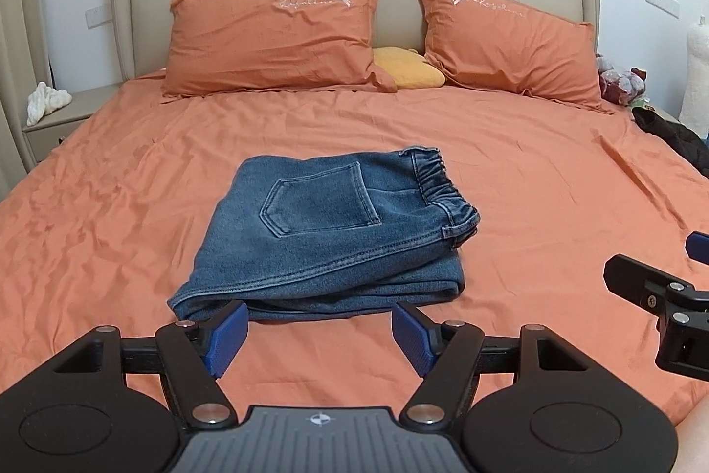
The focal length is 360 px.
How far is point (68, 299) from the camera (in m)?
0.372
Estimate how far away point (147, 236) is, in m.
0.471
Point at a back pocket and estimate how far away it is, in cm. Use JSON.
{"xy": [332, 199], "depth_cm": 44.4}
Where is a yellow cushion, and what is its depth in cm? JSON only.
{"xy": [409, 68], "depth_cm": 95.2}
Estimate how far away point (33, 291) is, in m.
0.373
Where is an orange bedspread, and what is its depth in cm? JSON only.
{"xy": [99, 234], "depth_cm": 47.0}
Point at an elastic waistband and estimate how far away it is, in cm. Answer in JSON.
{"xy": [438, 192], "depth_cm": 41.5}
